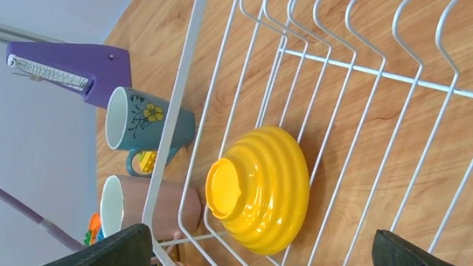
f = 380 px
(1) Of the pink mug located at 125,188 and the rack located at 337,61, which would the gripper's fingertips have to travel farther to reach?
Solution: the pink mug
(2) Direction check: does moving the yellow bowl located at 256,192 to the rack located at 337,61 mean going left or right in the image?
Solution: right
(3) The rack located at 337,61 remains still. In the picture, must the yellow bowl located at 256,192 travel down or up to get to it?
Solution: up
